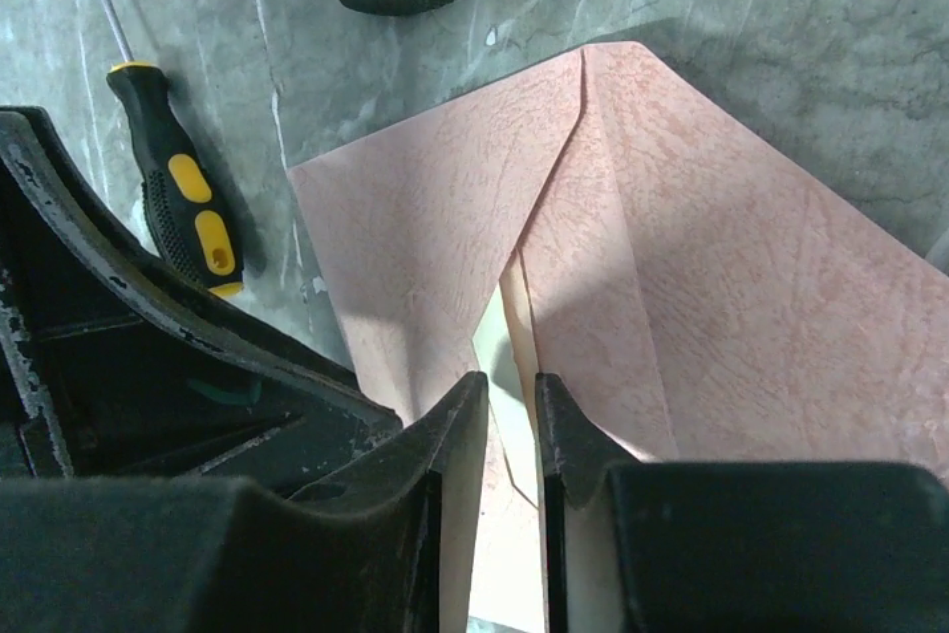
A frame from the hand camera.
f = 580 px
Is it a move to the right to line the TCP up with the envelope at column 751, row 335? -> Yes
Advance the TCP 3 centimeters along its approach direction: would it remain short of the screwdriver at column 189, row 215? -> Yes
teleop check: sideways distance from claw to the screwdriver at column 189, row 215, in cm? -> Maybe 11.1 centimeters to the left.
